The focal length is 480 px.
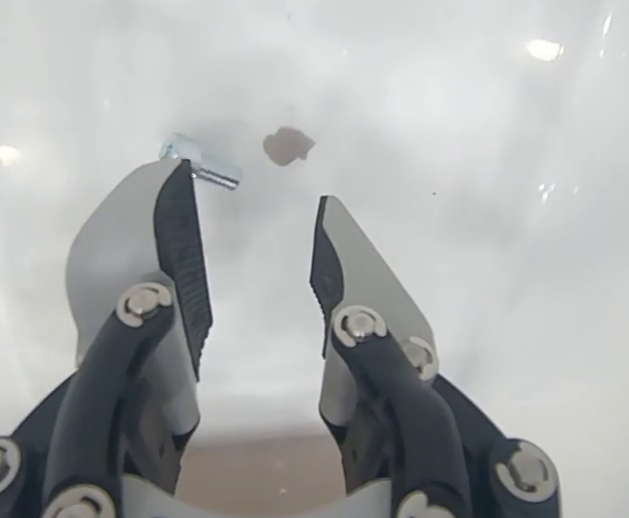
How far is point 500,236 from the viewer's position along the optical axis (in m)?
0.179

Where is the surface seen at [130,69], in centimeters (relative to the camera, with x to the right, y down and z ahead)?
(-4.5, -4.7, 11.1)

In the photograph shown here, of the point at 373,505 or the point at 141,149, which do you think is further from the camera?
the point at 141,149

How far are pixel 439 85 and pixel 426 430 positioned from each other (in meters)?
0.098

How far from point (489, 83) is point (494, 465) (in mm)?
106

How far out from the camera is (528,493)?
0.251 ft

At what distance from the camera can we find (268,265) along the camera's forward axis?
15.7 centimetres

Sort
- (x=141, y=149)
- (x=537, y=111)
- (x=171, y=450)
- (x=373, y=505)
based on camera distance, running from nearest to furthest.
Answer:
(x=373, y=505) → (x=171, y=450) → (x=141, y=149) → (x=537, y=111)

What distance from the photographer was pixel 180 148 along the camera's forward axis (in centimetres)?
12.6

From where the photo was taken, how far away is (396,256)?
6.68 inches

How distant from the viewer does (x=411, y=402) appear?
82 millimetres

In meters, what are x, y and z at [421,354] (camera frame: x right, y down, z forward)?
(0.019, 0.018, 0.096)

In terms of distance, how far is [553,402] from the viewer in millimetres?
257

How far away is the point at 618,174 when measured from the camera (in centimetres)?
18.1

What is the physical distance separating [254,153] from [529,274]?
0.394ft

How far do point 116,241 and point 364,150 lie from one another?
0.078 metres

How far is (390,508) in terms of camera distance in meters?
0.069

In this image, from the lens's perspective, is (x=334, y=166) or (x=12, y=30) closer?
(x=12, y=30)

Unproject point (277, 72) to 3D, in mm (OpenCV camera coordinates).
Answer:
(-9, -49, 122)

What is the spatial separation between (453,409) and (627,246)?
0.156 metres

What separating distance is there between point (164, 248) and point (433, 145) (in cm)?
8.9

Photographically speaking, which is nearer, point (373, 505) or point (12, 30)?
point (373, 505)

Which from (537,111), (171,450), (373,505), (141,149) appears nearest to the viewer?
(373,505)
